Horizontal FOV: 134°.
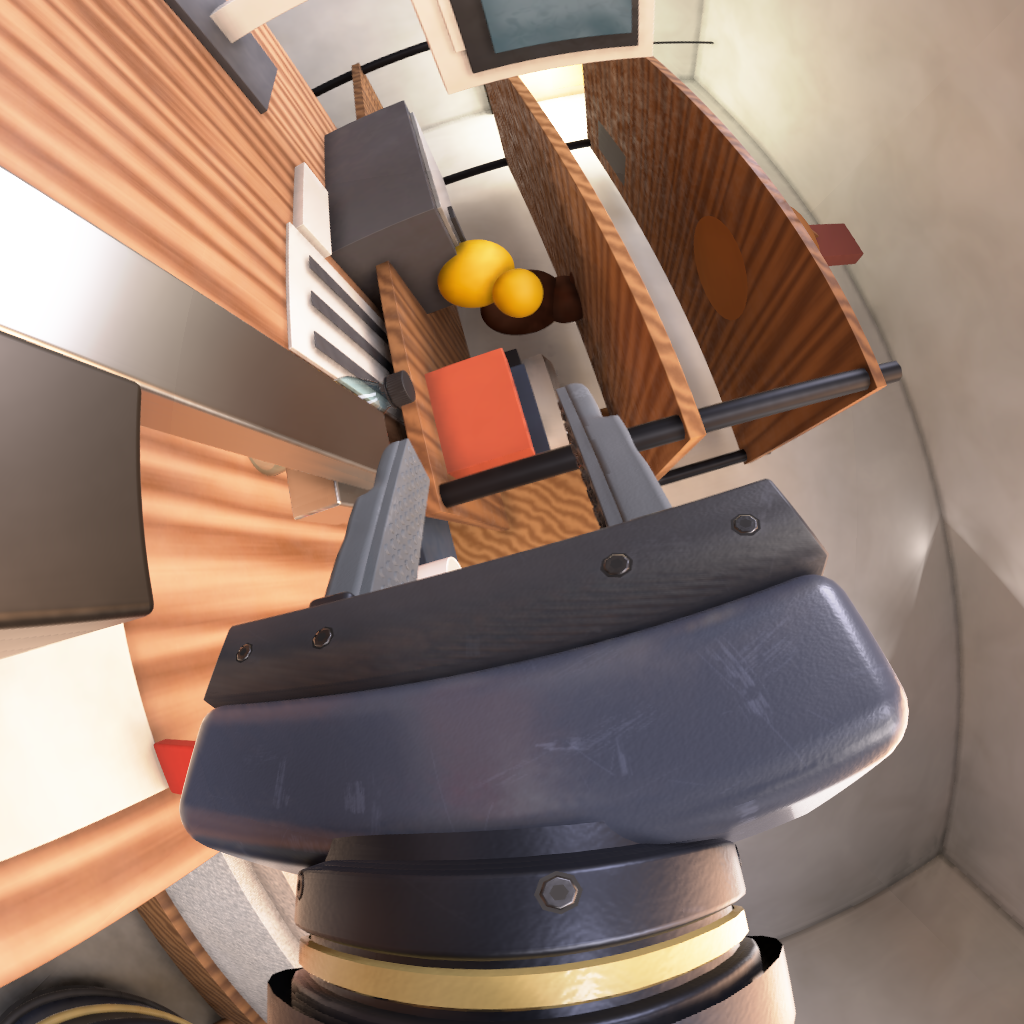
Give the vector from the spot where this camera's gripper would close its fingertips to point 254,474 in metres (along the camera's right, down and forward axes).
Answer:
(-0.253, -0.011, 0.239)

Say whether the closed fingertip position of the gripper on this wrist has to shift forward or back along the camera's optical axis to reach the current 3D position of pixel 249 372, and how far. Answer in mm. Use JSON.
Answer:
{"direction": "back", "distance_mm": 43}

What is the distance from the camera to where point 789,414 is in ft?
3.14

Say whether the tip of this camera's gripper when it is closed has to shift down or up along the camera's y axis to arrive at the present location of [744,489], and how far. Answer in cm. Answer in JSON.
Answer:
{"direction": "down", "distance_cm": 2.3}

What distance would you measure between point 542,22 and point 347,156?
520mm

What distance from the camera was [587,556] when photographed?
65 mm

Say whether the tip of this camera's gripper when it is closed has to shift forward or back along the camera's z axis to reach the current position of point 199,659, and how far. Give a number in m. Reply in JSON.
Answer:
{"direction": "forward", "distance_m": 0.108}

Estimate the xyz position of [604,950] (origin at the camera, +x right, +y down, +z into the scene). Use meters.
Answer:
(0.008, 0.039, 0.024)

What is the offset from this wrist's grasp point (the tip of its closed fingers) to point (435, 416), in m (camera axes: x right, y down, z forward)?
(-0.137, -0.154, 0.656)

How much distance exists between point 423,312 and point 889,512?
1.87 m

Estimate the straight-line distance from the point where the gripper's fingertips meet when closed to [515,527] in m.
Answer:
1.17

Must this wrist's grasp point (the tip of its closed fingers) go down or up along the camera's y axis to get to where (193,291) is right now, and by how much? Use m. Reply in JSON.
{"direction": "up", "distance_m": 0.033}

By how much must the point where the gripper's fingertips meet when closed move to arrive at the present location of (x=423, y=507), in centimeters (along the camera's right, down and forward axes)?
(-2.2, 2.5, -0.7)

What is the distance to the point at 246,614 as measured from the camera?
33.0 centimetres

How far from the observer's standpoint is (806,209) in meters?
1.48

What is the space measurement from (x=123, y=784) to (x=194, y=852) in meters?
0.08

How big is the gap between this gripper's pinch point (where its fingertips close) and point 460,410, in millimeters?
675

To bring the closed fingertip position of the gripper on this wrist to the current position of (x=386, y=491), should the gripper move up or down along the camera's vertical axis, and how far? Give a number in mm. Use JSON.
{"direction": "down", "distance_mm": 21}

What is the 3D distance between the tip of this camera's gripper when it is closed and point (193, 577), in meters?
0.29

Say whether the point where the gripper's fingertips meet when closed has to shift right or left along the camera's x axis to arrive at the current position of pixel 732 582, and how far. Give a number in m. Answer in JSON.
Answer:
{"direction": "right", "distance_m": 0.037}
